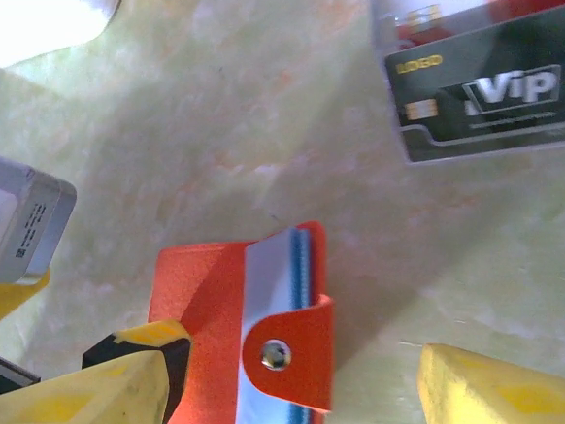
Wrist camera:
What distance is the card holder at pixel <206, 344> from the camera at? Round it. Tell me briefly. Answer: Maybe 21 cm.
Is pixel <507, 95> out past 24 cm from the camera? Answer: Nope.
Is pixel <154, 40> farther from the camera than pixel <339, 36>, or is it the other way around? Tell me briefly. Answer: Looks like pixel <154, 40>.
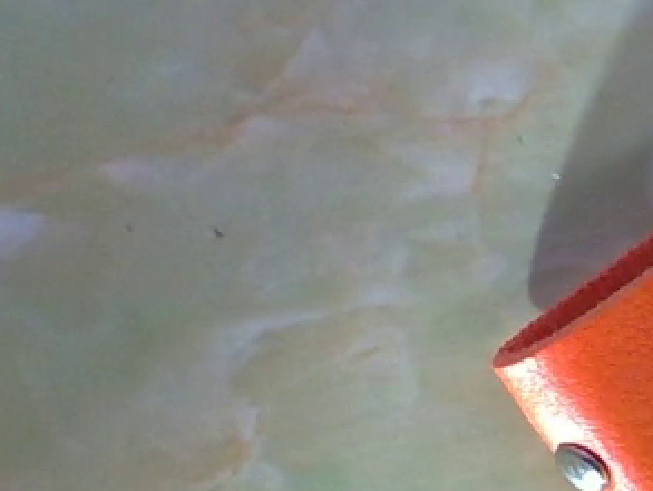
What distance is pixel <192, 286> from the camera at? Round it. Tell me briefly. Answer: Maybe 10 cm.
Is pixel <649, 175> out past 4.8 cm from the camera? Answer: Yep.
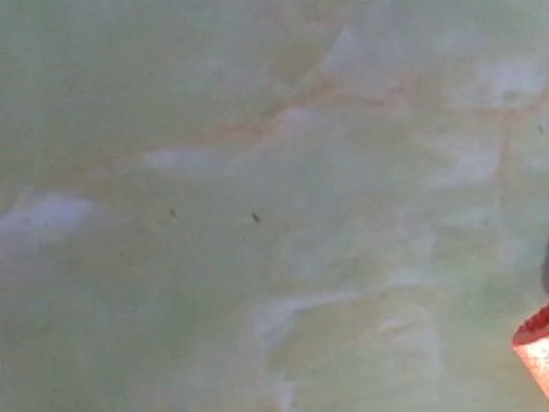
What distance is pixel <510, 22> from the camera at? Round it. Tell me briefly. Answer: Maybe 10 cm.
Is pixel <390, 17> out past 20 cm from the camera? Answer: Nope.
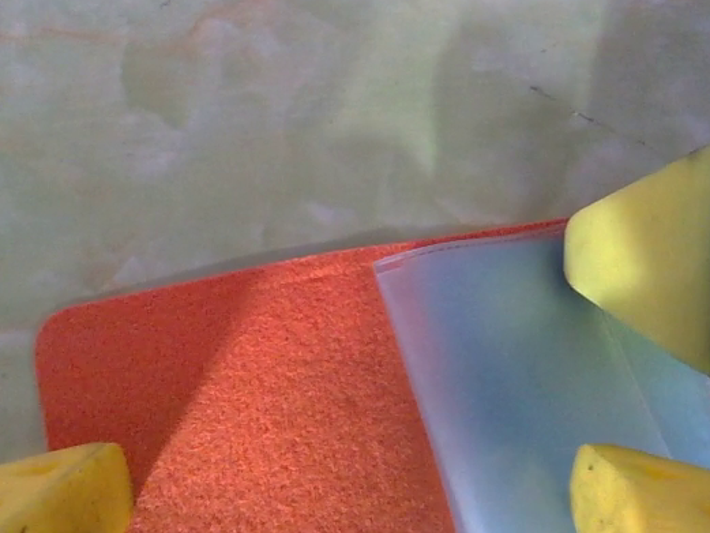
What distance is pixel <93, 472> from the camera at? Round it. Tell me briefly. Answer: Maybe 8 cm.
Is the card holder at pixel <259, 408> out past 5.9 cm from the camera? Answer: Yep.
